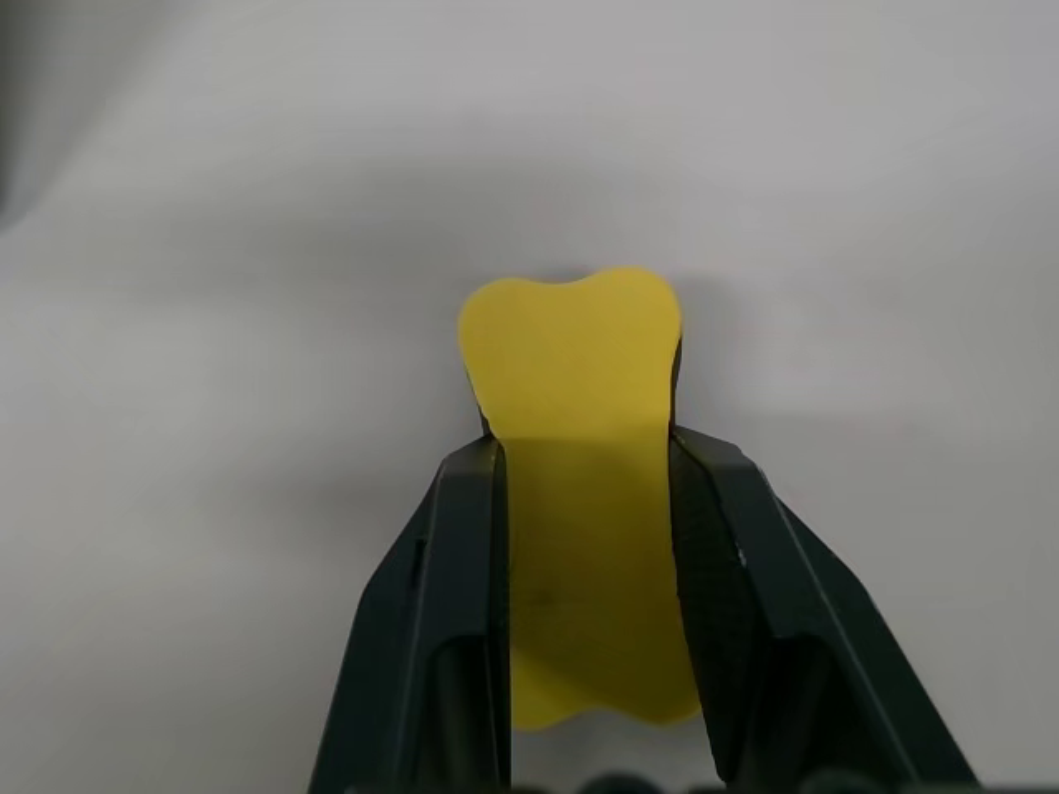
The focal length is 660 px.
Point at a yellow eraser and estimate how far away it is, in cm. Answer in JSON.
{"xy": [571, 354], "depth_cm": 9.4}
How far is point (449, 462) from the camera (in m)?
0.08
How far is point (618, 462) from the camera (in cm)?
9.1
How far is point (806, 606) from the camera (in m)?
0.06
